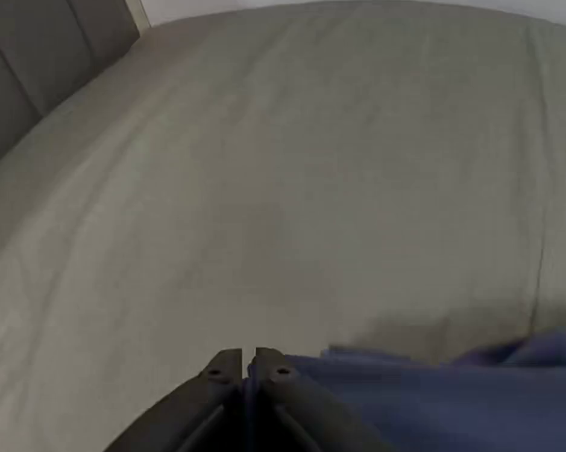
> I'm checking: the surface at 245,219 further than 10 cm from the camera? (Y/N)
Y.
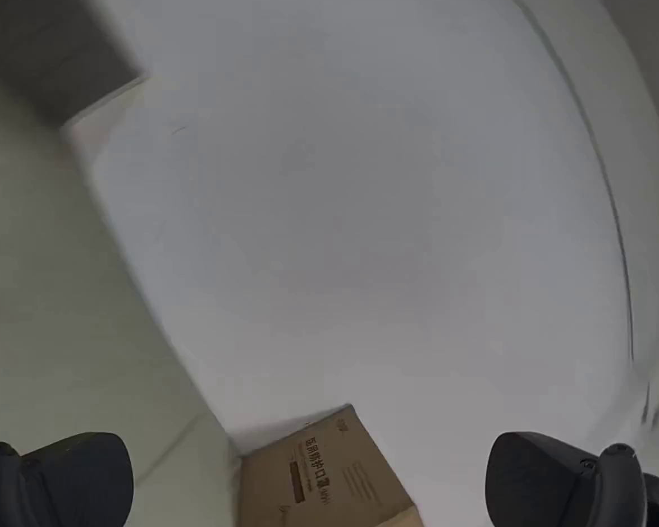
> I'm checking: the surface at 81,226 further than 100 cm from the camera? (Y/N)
N.
